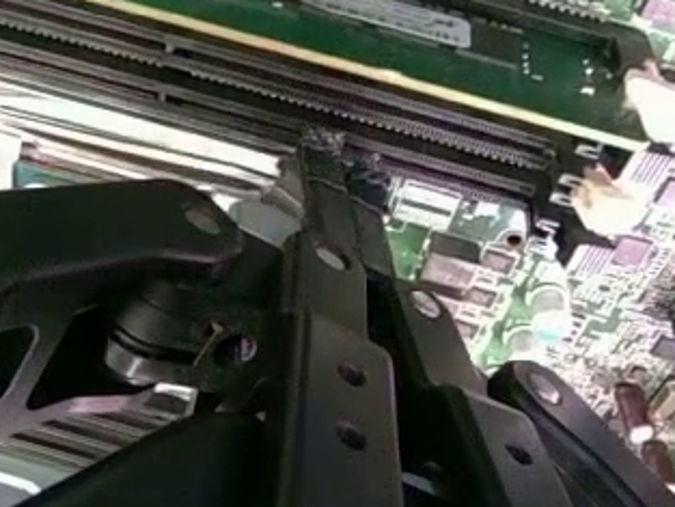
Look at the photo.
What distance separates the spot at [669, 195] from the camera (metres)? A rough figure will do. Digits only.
0.16
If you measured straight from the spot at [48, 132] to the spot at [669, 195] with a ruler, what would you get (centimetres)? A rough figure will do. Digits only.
12
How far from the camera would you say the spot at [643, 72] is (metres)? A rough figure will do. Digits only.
0.13
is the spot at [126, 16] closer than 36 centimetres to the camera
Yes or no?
yes
